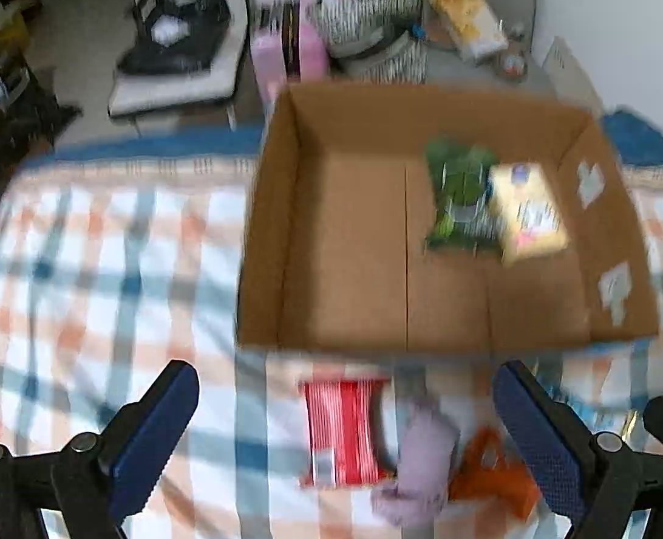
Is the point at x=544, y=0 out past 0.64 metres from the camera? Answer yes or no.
yes
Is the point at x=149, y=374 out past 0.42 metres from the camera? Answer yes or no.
no
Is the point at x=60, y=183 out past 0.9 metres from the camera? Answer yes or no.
no
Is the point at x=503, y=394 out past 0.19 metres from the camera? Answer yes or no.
no
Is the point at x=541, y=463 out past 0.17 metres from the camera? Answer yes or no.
no
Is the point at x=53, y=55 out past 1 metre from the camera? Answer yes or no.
yes
